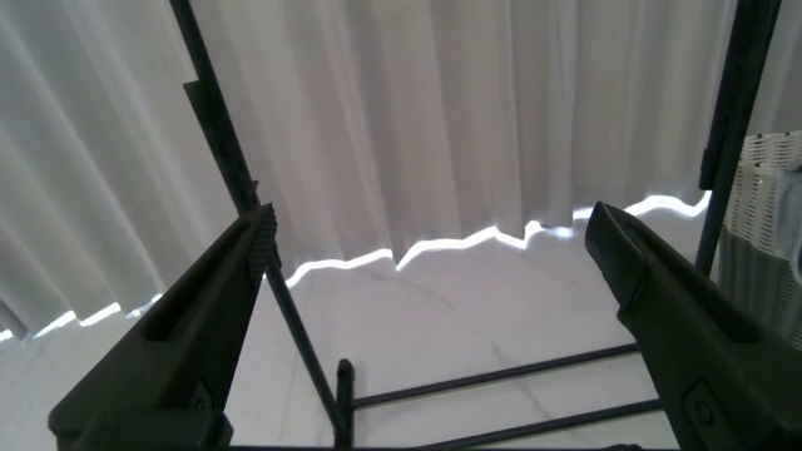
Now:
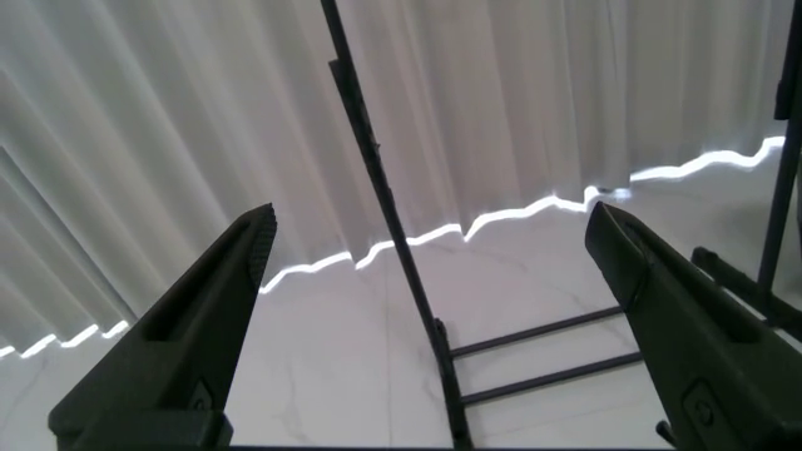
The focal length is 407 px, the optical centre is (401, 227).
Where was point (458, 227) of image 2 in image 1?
[390, 253]
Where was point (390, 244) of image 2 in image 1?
[319, 266]
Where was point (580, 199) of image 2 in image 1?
[521, 235]
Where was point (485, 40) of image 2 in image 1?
[428, 60]
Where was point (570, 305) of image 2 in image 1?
[489, 355]
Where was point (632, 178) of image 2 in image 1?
[575, 216]
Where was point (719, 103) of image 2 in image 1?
[666, 148]
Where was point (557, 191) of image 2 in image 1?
[498, 223]
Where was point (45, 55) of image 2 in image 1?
out of view
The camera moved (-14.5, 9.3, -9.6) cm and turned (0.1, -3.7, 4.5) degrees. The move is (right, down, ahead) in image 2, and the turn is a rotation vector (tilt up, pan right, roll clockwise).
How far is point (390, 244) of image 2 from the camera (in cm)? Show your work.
Same point in image 1: (319, 266)
Lens distortion: small
With the camera's turn undone = (319, 266) rotated by (-0.1, 3.7, -4.5) degrees = (349, 272)
Parallax in x = 349 - 390 = -41 px
Pixels from centre = 349 - 401 = -52 px
Depth = (focal length * move right - pixels from centre * move ahead) / parallax = (407 * (-14.5) - (-52) * (-9.6)) / (-41) = (-5901.5 - 499.2) / (-41) = -6400.7 / (-41) = 156.1 cm
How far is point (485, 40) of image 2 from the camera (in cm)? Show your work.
Same point in image 1: (428, 60)
Lens distortion: small
With the camera's turn undone = (428, 60) rotated by (-0.1, 3.7, -4.5) degrees = (441, 57)
Parallax in x = 441 - 485 = -44 px
Pixels from centre = 441 - 401 = 40 px
Depth = (focal length * move right - pixels from centre * move ahead) / parallax = (407 * (-14.5) - 40 * (-9.6)) / (-44) = (-5901.5 - (-384)) / (-44) = -5517.5 / (-44) = 125.4 cm
